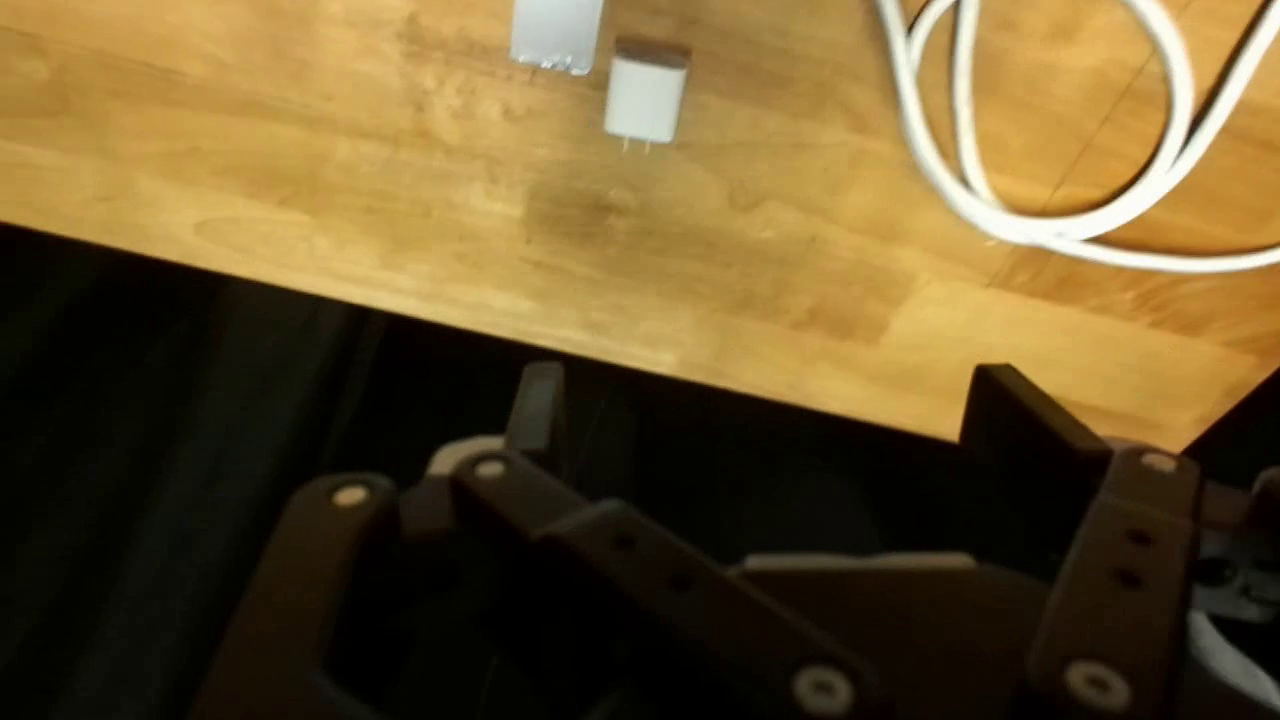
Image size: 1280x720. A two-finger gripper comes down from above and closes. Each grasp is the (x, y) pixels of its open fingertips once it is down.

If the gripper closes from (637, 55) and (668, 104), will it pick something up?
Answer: No

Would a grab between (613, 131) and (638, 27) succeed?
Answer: Yes

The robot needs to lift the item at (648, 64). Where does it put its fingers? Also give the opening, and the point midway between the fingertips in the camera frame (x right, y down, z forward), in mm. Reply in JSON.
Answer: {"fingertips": [[593, 76], [701, 97]], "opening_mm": 62, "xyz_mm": [2, -158, 417]}

